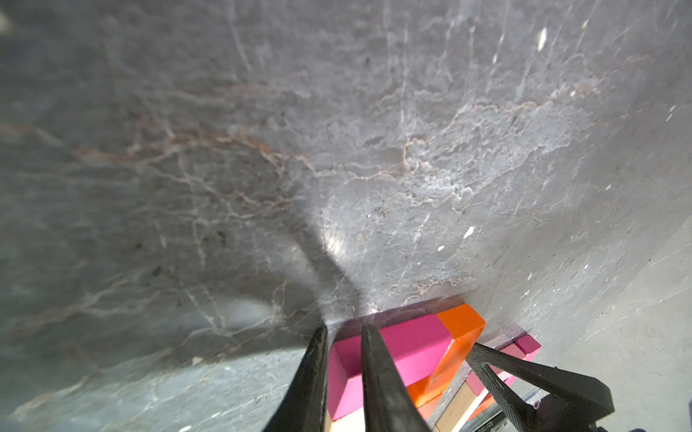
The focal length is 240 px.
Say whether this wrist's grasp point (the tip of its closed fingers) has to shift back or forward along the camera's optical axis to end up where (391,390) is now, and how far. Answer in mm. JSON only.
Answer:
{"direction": "back", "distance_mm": 33}

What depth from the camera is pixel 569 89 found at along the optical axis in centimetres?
9.2

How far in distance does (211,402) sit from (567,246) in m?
0.24

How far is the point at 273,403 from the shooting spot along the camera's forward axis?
102 mm

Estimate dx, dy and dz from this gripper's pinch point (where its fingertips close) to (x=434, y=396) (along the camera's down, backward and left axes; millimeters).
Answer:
(62, -57, -56)

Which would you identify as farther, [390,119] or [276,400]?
[276,400]

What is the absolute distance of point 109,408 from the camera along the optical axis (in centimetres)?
6.7

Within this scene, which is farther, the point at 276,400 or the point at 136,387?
the point at 276,400

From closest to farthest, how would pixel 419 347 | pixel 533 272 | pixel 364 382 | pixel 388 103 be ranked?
1. pixel 388 103
2. pixel 364 382
3. pixel 419 347
4. pixel 533 272

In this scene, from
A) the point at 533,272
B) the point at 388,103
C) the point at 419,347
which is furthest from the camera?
the point at 533,272

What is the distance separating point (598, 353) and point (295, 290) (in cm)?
82.0

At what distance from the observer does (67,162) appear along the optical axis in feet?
0.13

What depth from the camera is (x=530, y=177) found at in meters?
0.11

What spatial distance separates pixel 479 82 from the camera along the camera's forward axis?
0.233 feet

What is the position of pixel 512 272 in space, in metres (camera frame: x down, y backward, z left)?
(0.039, -0.155, -0.107)

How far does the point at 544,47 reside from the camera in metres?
0.08

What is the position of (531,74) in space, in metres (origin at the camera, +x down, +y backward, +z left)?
(-0.041, -0.079, -0.061)

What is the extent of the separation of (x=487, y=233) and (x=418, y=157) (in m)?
0.07

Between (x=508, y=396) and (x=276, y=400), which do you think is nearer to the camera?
(x=276, y=400)

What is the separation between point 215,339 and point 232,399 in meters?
0.03

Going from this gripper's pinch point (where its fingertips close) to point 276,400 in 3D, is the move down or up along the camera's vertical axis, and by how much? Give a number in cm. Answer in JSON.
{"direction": "down", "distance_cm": 2.6}

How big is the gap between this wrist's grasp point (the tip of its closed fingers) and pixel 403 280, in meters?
0.03

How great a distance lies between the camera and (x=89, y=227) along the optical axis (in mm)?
46

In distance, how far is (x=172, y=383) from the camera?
0.07 meters

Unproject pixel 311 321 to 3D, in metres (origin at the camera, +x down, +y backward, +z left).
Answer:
(0.039, -0.088, 0.012)

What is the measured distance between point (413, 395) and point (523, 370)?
0.08 meters

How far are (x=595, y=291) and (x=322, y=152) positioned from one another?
0.46m
